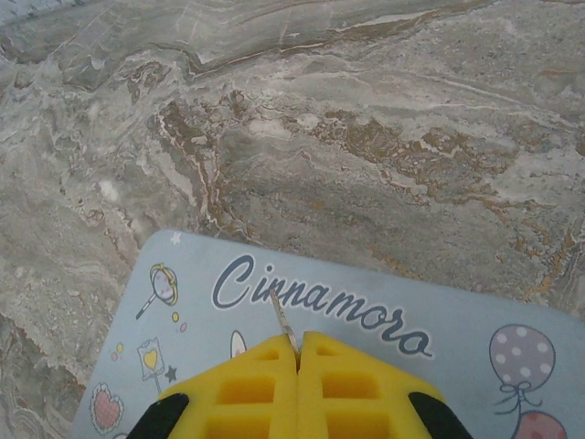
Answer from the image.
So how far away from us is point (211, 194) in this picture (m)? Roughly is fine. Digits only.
0.26
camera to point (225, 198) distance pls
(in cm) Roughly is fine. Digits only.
26
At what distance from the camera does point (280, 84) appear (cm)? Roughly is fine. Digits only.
27
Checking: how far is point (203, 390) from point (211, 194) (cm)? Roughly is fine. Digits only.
21
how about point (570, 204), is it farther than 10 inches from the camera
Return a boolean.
False
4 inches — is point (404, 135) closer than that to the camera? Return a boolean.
False
